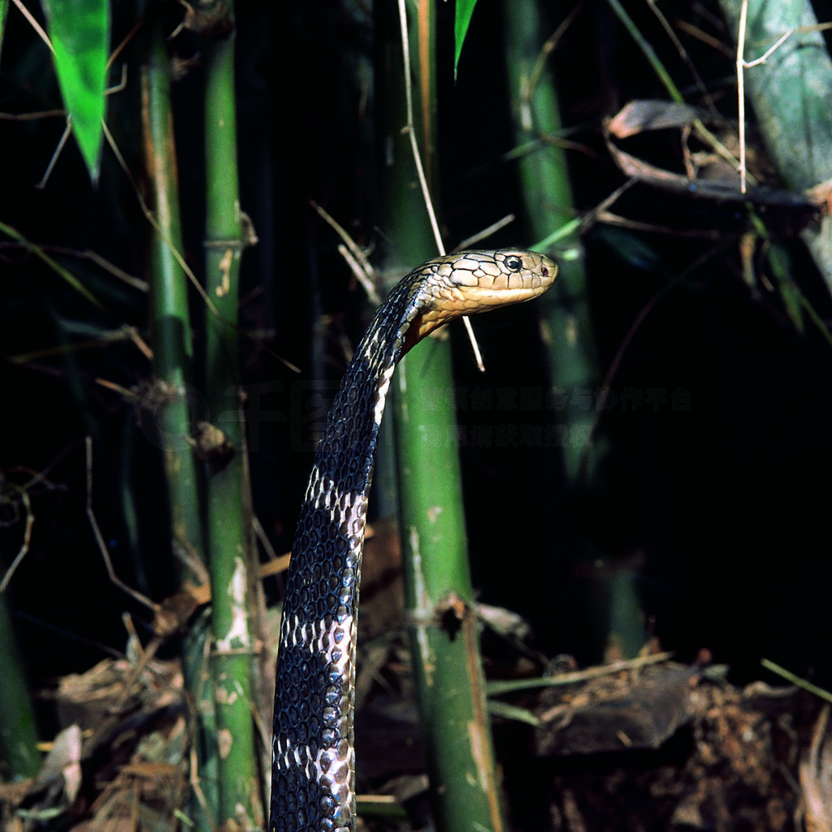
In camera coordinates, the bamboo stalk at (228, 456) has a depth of 0.839 metres.
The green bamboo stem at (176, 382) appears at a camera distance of 0.912 metres.
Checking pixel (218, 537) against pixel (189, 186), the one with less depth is pixel (218, 537).
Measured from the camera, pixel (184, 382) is 0.917 metres away.
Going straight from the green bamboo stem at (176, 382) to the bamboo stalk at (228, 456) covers 0.103 metres.
